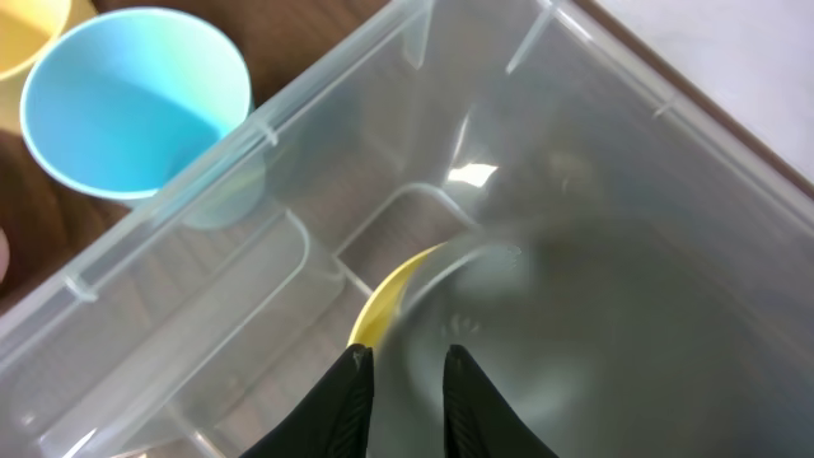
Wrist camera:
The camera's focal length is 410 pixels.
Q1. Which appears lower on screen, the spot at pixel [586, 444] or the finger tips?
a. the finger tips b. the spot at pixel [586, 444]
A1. b

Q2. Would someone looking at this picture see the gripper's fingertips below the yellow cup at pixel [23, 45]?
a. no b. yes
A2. b

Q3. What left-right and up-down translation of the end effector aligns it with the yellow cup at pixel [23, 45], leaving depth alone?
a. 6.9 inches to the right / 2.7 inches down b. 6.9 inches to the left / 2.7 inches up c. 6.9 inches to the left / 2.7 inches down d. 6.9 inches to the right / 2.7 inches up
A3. b

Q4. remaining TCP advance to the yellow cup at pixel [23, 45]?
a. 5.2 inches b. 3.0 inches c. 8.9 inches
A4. a

